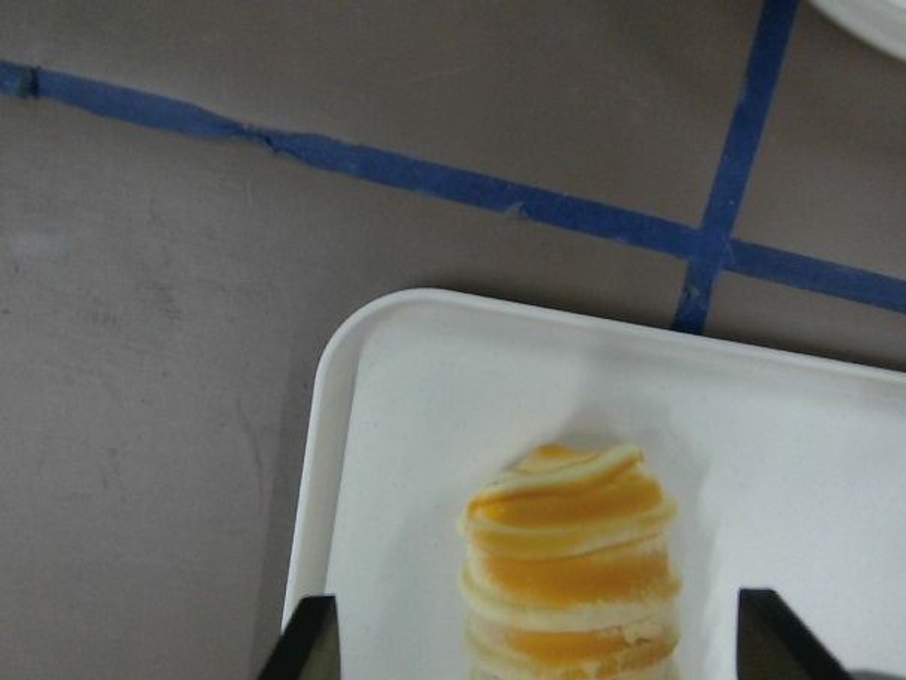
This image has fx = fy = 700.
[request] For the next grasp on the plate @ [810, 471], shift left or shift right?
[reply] right
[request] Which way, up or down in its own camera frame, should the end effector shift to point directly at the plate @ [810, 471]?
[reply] up
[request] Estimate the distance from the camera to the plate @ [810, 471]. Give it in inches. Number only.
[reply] 9.0
